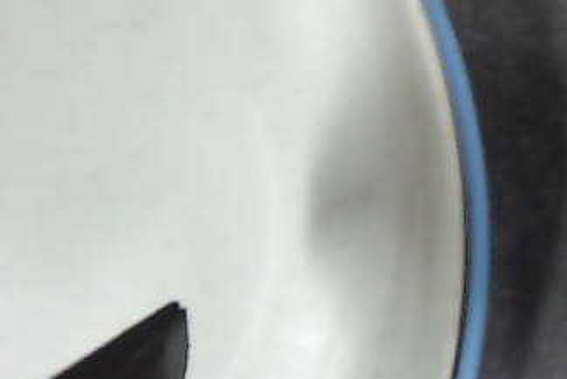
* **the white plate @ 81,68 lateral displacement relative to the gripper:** Left: 71 millimeters.
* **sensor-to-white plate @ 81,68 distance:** 178 millimeters.
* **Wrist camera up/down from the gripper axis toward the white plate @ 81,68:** Up.
